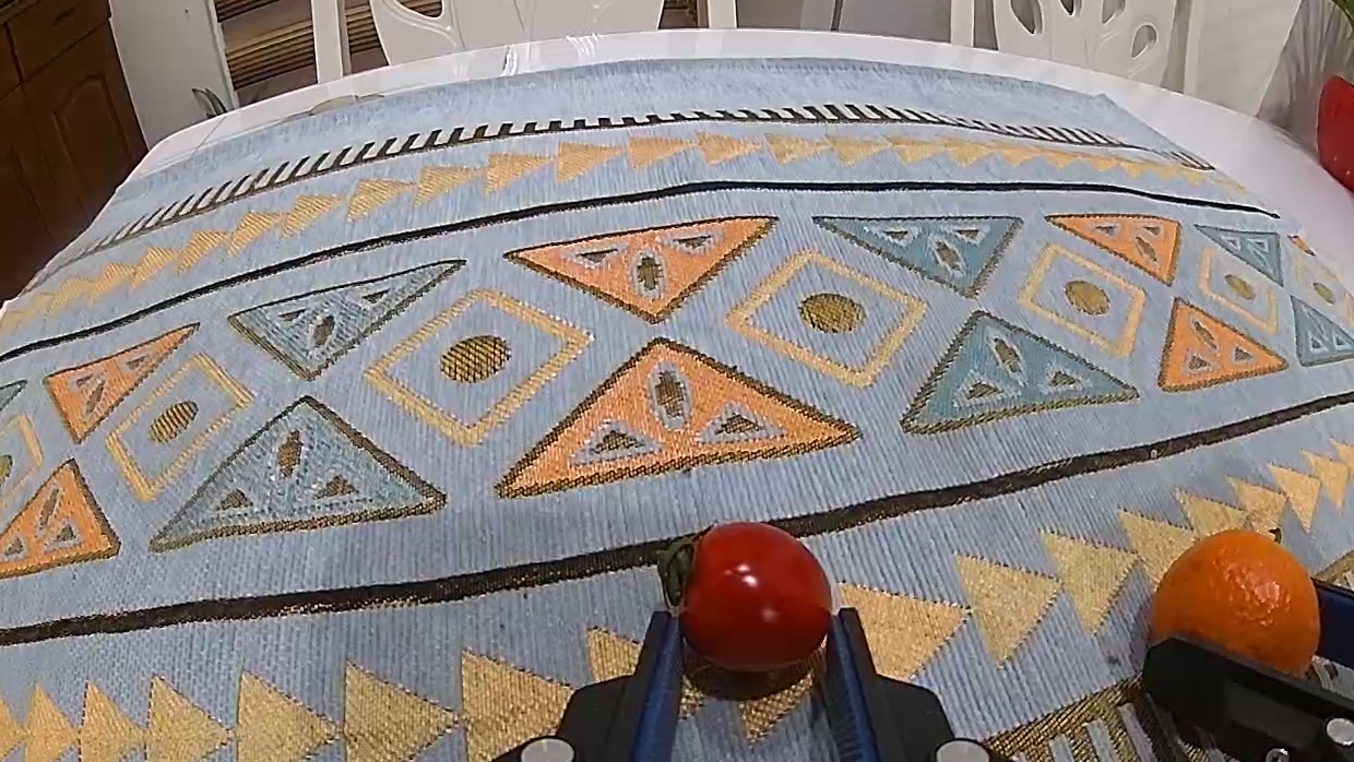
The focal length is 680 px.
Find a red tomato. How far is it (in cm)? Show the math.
Location: (759, 602)
Endpoints: (686, 584), (830, 616)
Apparent span = √((830 − 686)² + (616 − 584)²) = 148 px
Actual span ≈ 2.6 cm
Depth = focal length × actual span ÷ apparent span = 680 × 2.6 ÷ 148 = 11.9 cm
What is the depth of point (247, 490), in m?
0.14
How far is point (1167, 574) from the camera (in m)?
0.13
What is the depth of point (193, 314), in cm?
17.0
